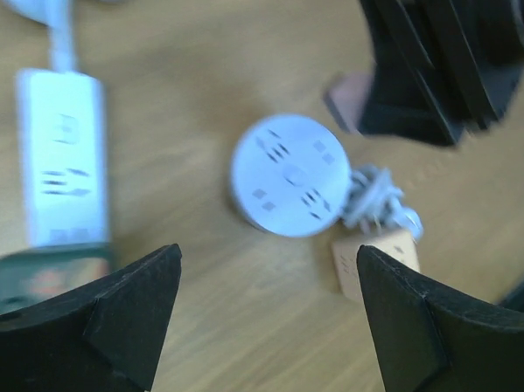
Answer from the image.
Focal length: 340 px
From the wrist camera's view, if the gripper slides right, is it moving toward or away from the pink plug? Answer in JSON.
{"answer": "toward"}
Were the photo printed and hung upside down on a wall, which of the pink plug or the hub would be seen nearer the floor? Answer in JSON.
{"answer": "the pink plug"}
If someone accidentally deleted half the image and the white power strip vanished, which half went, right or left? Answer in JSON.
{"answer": "left"}
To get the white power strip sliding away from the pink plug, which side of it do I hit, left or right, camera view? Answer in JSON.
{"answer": "right"}
